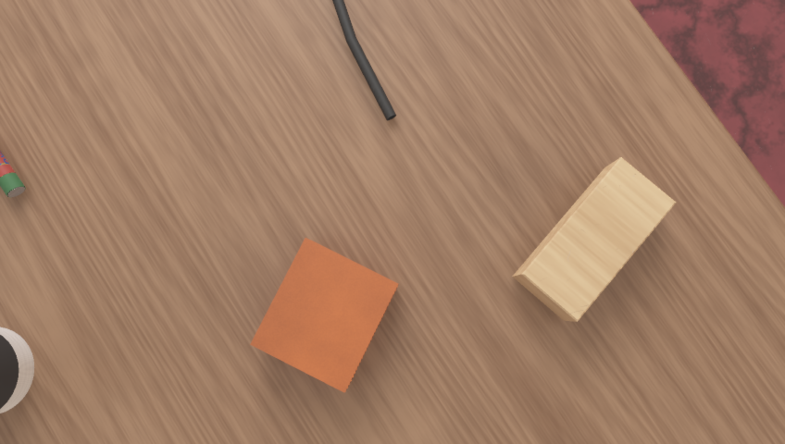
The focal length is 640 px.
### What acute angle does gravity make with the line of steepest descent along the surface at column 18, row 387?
1°

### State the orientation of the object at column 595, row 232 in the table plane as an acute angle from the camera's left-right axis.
49°

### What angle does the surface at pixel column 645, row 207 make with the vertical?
90°

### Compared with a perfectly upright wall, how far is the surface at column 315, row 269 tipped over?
90°

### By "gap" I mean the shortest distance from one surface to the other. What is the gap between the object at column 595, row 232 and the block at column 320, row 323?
6.4 centimeters

